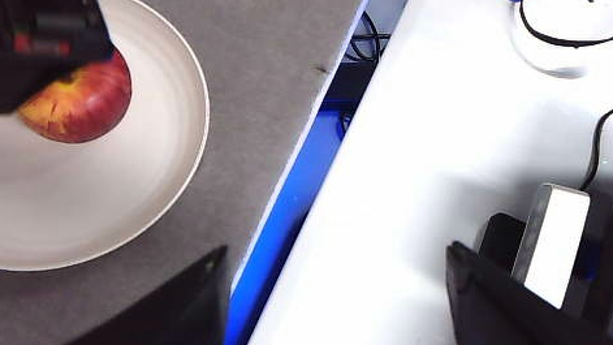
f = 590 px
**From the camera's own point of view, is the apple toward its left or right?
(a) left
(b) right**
(a)

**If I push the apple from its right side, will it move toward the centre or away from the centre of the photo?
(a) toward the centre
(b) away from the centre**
(b)

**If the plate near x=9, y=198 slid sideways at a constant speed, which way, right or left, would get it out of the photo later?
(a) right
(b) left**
(a)

